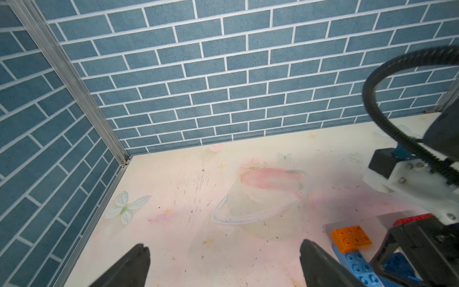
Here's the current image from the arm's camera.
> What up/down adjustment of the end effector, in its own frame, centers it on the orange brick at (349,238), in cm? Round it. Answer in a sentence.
For the arm to point straight at the orange brick at (349,238), its up/down shift in gripper coordinates is 15cm down.
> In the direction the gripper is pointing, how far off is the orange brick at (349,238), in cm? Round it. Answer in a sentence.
In the pointing direction, the distance still to close between the jaws and the orange brick at (349,238) is 11cm.
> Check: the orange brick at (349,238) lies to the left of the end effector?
no
